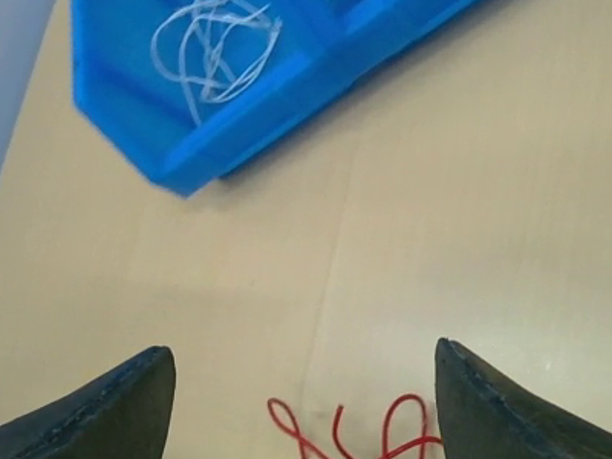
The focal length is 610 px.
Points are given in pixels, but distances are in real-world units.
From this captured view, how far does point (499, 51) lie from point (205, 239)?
234 mm

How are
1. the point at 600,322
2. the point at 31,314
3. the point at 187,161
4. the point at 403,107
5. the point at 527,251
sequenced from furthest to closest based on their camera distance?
1. the point at 31,314
2. the point at 187,161
3. the point at 403,107
4. the point at 527,251
5. the point at 600,322

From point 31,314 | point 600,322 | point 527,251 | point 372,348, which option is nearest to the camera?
point 600,322

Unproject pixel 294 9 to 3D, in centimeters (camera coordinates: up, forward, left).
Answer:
(11.7, 33.4, 0.6)

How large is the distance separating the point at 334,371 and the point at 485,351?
9.0 centimetres

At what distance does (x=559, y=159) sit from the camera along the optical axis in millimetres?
296

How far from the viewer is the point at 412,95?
14.39 inches

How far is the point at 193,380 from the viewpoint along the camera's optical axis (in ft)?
1.337

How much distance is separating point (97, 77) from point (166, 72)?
0.073 meters

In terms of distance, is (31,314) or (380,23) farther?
(31,314)

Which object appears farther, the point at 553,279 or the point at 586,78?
the point at 586,78

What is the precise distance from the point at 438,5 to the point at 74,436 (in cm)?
30.4

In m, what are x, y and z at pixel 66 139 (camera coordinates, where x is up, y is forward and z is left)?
(0.090, 0.627, 0.242)

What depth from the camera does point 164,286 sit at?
457 mm

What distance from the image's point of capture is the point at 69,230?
569mm

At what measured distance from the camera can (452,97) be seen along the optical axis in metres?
0.347

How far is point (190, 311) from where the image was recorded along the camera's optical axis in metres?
0.431

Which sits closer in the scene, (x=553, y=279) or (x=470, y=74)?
(x=553, y=279)

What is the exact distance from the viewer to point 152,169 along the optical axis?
40.4 centimetres

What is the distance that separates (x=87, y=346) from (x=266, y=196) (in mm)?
210

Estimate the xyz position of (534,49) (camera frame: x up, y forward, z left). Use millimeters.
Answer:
(95, 323, -121)

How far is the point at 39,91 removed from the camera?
705mm

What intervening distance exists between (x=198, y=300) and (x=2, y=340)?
0.280 meters
